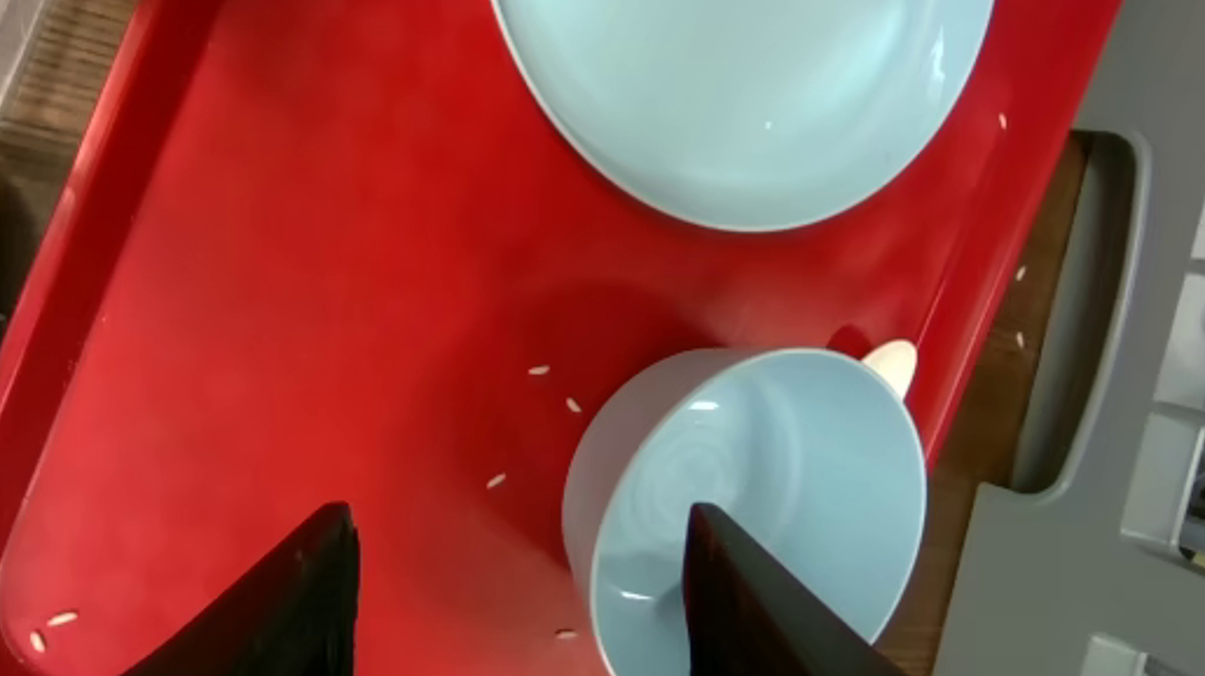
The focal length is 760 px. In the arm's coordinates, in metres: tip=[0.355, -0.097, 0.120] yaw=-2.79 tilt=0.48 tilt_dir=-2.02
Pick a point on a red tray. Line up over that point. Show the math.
Red tray: pixel (342, 244)
Spot straight below the gripper: (363, 337)
Gap right in the image ≈ -0.005 m
Gap up in the image ≈ 0.026 m
Image right, in the arm's axes = (cos(yaw), sin(yaw)) = (cos(-2.79), sin(-2.79)) = (-0.939, -0.344)
Image up, in the arm's axes = (-sin(yaw), cos(yaw)) = (0.344, -0.939)
Move = gap right × image right + gap up × image up = -0.005 × (-0.939, -0.344) + 0.026 × (0.344, -0.939) = (0.014, -0.023) m
New position = tip + move = (0.355, -0.097) + (0.014, -0.023) = (0.369, -0.120) m
Distance to move = √(0.014² + (-0.023)²) = 0.027 m
Lined up already (within 0.02 m)? 0.027 ≥ 0.02, so no
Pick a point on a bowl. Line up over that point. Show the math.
Bowl: pixel (763, 433)
Spot straight below the gripper: (363, 337)
Gap right in the image ≈ 0.138 m
Gap up in the image ≈ -0.043 m
Image right, in the arm's axes = (cos(yaw), sin(yaw)) = (cos(-2.79), sin(-2.79)) = (-0.939, -0.344)
Image up, in the arm's axes = (-sin(yaw), cos(yaw)) = (0.344, -0.939)
Move = gap right × image right + gap up × image up = 0.138 × (-0.939, -0.344) + (-0.043) × (0.344, -0.939) = (-0.144, -0.007) m
New position = tip + move = (0.355, -0.097) + (-0.144, -0.007) = (0.211, -0.104) m
Distance to move = √((-0.144)² + (-0.007)²) = 0.144 m
Lined up already (within 0.02 m)? 0.144 ≥ 0.02, so no
